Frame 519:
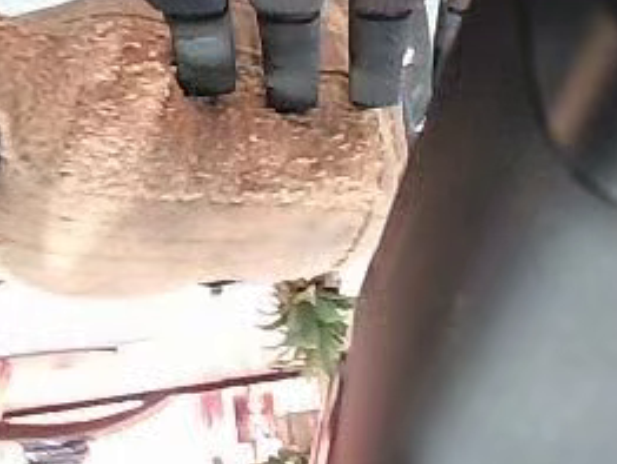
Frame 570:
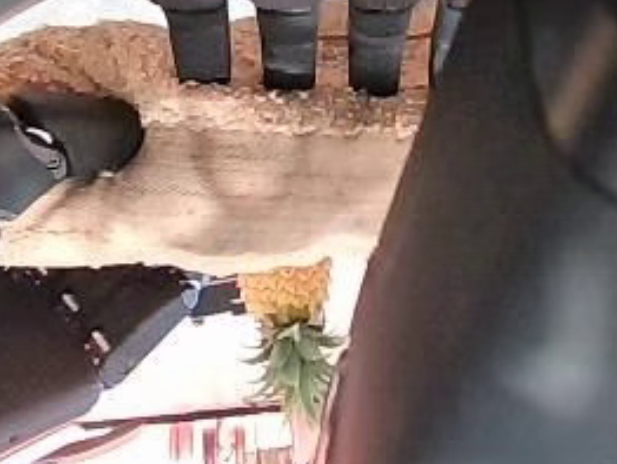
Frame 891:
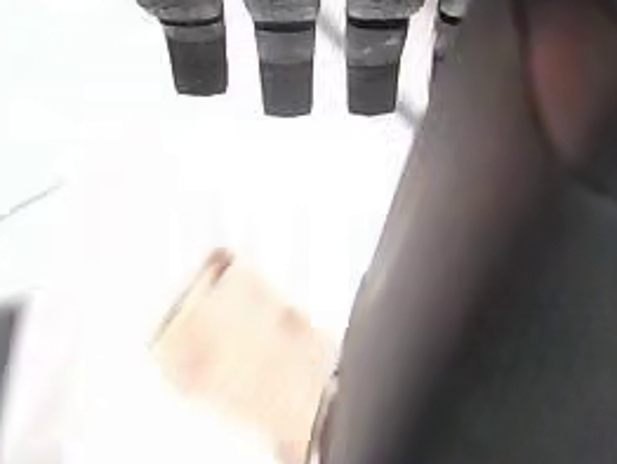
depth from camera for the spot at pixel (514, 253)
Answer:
6.6 centimetres.
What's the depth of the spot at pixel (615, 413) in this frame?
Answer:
7.0 centimetres.
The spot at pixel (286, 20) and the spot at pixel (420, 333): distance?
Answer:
8.9 centimetres.
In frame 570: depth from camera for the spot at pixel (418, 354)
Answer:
8.1 centimetres.
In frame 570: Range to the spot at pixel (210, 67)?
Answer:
16.1 centimetres.
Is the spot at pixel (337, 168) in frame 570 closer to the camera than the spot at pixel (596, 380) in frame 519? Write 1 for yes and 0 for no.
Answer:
0
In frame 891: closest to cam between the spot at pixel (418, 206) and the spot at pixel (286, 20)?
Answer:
The spot at pixel (418, 206).
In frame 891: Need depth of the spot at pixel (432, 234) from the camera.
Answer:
7.7 centimetres.
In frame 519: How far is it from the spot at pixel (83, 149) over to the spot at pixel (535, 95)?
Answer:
12.5 centimetres.
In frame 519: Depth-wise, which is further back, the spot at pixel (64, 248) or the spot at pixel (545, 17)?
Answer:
The spot at pixel (64, 248).
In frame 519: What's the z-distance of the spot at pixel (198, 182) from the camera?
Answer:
16.7 centimetres.
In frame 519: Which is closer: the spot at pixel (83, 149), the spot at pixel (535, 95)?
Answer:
The spot at pixel (535, 95).
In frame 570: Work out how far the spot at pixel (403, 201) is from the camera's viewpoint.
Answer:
8.1 centimetres.
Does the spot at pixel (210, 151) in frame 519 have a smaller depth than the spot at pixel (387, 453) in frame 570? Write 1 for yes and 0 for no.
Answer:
0
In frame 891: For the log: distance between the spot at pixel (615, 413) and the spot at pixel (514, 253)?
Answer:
1.9 centimetres.
